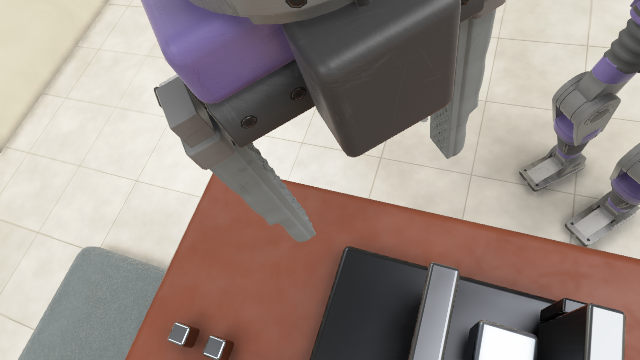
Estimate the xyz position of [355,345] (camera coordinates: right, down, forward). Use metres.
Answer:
(0.039, 0.180, 0.438)

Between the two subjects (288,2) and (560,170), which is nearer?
(288,2)

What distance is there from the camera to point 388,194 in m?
1.338

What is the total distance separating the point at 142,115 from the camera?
1.720 meters

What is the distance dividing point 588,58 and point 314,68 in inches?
66.62

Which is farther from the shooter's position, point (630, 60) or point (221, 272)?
point (630, 60)

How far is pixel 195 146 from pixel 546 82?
1.567 meters

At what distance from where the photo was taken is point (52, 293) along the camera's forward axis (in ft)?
4.664

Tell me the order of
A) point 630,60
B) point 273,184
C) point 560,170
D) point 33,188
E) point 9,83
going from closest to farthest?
point 273,184 → point 630,60 → point 560,170 → point 33,188 → point 9,83

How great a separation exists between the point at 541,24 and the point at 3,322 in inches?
88.04

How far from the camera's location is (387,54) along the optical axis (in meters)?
0.077

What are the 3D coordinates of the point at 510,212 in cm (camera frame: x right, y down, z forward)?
(58.5, 10.0, 123.3)

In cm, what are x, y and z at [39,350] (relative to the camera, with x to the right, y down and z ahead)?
(-85.8, 52.1, 122.8)

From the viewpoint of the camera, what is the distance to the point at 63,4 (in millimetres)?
1918

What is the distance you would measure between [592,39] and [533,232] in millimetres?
791

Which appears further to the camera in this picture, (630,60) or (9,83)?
(9,83)

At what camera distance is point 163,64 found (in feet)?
6.026

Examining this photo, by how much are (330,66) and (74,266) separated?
5.041ft

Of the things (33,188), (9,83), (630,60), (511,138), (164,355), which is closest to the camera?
(164,355)

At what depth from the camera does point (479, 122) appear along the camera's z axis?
54.71 inches

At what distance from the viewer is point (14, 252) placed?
1.533 m

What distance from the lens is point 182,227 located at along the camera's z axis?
1437 mm
